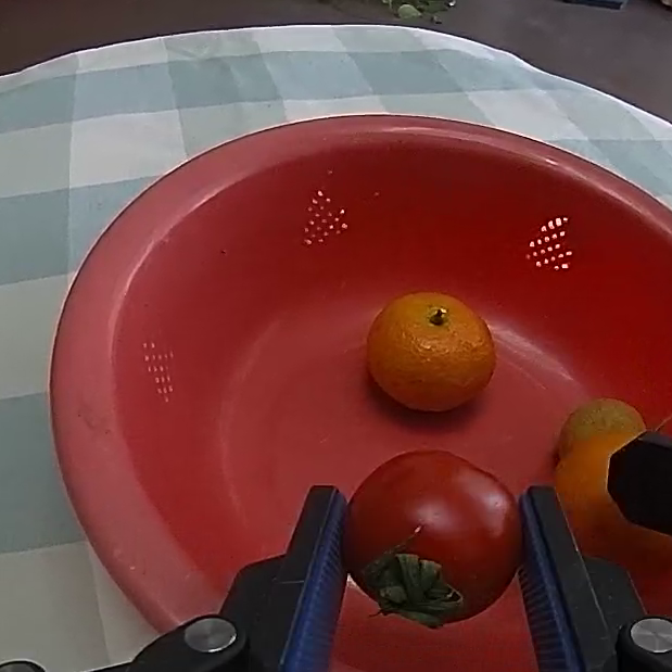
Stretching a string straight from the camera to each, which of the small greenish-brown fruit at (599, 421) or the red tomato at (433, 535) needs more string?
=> the small greenish-brown fruit
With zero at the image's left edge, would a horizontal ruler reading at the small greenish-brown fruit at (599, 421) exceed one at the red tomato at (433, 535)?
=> yes
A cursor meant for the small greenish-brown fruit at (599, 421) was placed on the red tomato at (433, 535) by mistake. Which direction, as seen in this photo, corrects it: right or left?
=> right
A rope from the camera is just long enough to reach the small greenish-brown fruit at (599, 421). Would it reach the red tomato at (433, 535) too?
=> yes
